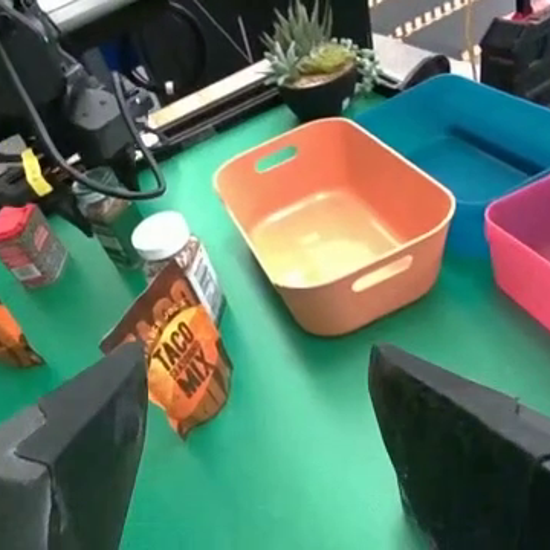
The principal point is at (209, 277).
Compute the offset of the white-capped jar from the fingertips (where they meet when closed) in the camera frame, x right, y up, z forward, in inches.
(-1.9, 1.9, 11.0)
